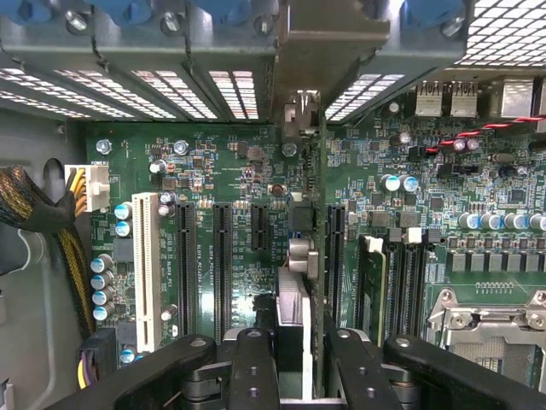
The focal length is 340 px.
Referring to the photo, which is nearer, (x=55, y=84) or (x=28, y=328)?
(x=55, y=84)

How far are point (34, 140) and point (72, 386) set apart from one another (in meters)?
0.131

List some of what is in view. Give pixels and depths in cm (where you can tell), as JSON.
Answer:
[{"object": "gpu", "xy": [313, 257]}, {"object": "green motherboard", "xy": [212, 155], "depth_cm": 18.3}]

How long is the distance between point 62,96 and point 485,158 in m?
0.205

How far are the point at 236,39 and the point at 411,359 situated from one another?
9.5cm

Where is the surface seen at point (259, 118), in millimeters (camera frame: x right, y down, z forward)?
(-6, -45, 167)

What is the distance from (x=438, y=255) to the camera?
0.190 meters

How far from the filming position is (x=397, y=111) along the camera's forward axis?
0.571 feet

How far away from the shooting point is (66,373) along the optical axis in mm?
177

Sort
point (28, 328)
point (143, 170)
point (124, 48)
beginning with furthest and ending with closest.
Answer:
point (143, 170) → point (28, 328) → point (124, 48)

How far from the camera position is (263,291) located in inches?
7.52

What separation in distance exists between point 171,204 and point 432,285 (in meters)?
0.154

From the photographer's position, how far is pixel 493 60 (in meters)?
0.137

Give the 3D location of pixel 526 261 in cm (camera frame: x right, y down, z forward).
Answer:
(14.4, 3.0, 18.7)

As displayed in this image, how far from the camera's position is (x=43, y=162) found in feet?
0.516

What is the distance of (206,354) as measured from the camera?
0.098 meters

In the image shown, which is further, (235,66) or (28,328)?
(28,328)

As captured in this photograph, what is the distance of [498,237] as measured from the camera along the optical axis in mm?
189
